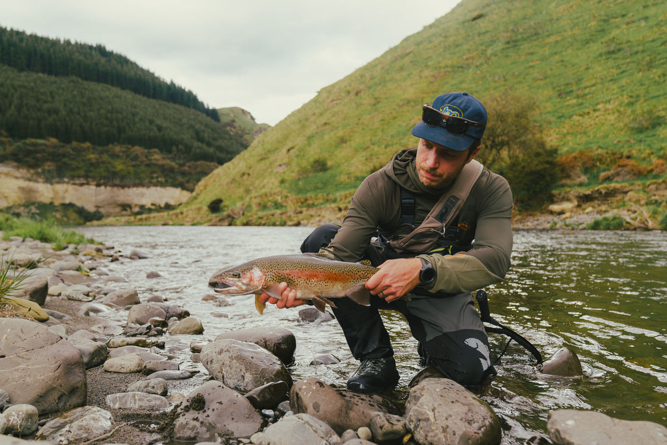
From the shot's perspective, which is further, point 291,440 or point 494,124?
point 494,124

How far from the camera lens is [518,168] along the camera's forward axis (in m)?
28.6

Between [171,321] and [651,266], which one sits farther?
[651,266]

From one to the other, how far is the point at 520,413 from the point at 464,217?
63.3 inches

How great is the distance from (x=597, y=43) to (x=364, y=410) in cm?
5398

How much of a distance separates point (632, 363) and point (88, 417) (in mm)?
4665

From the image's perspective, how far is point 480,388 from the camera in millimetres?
3248

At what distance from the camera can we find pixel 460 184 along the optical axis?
133 inches

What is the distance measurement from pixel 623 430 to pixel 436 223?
5.94 ft

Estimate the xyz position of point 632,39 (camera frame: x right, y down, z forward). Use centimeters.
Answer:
(3028, -1856, 3897)

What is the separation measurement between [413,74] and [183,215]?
149 ft

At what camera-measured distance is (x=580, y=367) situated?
354cm

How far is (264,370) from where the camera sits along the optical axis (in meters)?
3.32

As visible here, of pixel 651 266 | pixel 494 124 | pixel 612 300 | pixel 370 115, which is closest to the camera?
pixel 612 300

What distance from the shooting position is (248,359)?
3.40m

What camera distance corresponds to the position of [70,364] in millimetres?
2900

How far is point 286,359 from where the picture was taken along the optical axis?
4.10m

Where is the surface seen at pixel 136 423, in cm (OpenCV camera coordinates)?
(-137, 139, 267)

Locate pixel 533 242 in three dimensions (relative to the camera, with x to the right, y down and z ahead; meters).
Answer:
(8.64, 0.84, 16.58)

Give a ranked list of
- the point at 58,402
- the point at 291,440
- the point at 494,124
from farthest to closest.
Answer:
the point at 494,124, the point at 58,402, the point at 291,440

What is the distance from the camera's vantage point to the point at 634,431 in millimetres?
2109

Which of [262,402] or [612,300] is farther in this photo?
[612,300]

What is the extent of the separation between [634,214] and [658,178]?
139 inches
